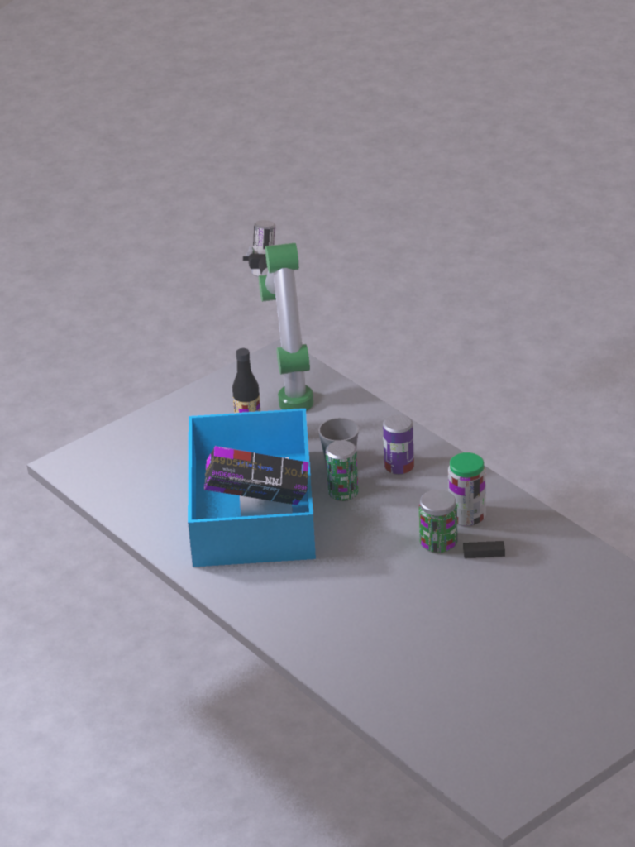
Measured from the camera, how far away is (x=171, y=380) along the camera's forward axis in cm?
650.6

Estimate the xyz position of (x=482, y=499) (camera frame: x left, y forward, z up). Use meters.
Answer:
(-0.350, 4.631, -0.160)

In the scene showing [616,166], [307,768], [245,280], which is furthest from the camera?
[616,166]

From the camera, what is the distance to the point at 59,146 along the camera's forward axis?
7.720 m

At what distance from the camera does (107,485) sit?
4.839 m

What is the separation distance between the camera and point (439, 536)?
4559 millimetres

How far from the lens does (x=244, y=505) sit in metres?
4.639

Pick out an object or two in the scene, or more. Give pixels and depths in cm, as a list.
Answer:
- can (398, 444): 476.5 cm
- jar (468, 487): 459.3 cm

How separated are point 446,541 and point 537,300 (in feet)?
7.600

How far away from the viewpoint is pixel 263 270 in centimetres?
521.5

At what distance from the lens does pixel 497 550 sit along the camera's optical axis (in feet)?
14.963

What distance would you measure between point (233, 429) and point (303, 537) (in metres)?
0.399

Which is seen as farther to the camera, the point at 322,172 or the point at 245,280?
the point at 322,172

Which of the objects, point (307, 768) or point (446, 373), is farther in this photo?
point (446, 373)

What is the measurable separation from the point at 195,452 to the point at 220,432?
0.078m

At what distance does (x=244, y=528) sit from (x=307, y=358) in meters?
0.568

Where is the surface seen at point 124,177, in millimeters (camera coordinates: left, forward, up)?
(665, 7519, 847)

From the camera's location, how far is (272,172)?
7.497 meters
